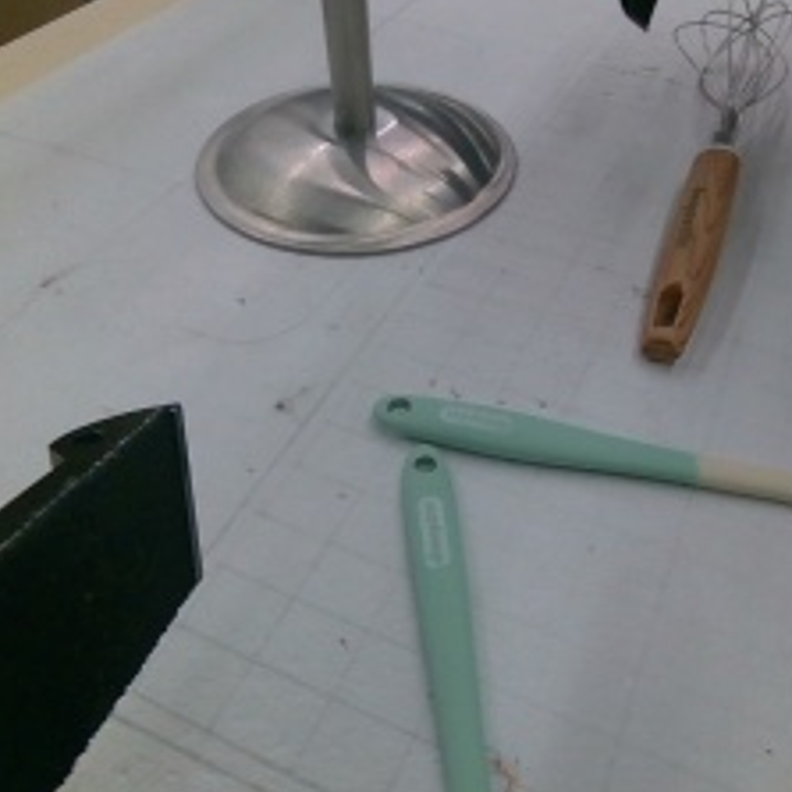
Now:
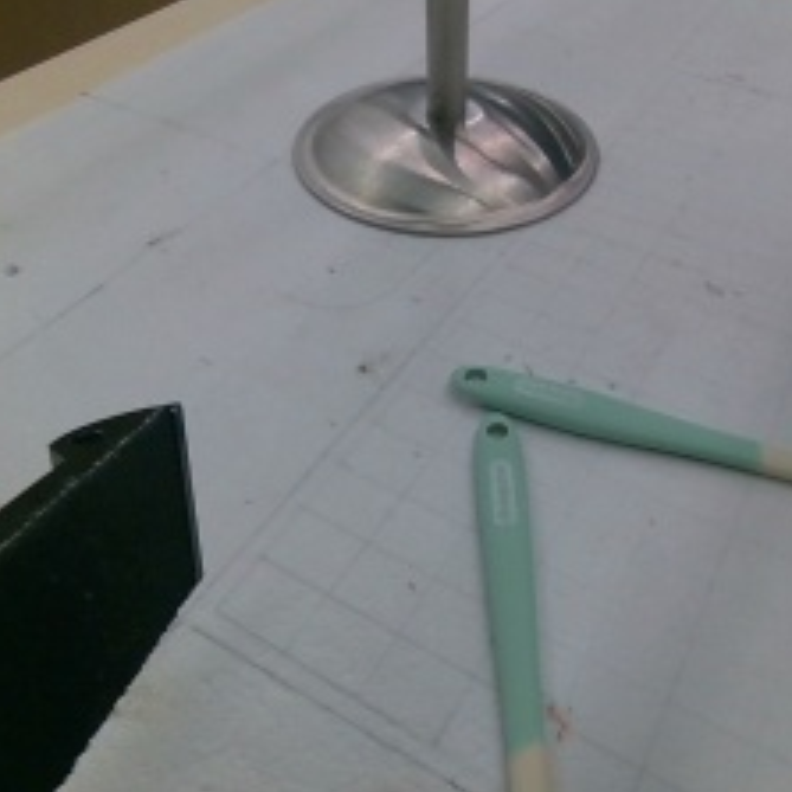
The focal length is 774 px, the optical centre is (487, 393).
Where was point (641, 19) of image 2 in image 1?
[552, 12]
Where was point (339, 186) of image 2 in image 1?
[246, 208]
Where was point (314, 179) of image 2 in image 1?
[219, 202]
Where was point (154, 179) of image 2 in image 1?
[45, 212]
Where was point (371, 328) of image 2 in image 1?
[287, 361]
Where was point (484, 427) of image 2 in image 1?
[411, 461]
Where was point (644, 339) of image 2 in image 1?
[573, 351]
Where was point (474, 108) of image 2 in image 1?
[384, 115]
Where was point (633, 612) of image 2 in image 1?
[578, 648]
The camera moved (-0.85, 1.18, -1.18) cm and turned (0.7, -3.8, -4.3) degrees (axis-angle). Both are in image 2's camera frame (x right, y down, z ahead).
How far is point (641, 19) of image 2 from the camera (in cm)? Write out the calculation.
Match in image 1: (552, 12)
Lens distortion: small
Without the rotation = (552, 12) rotated by (-0.7, 3.8, 4.3) degrees = (632, 28)
Parallax in x = 632 - 641 = -9 px, too small to triangulate
Depth ≈ 49.8 cm
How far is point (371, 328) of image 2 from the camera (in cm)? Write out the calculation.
Match in image 1: (287, 361)
Lens distortion: small
Without the rotation = (287, 361) rotated by (-0.7, 3.8, 4.3) degrees = (344, 358)
Parallax in y = 358 - 328 = 30 px
Pixels from centre = 358 - 393 = -35 px
Depth = (focal length × move down - pixels from centre × move ahead) / parallax = (774 × 1.18 - (-35) × (-1.18)) / 30 = (913.32 - 41.3) / 30 = 872.02 / 30 = 29.1 cm
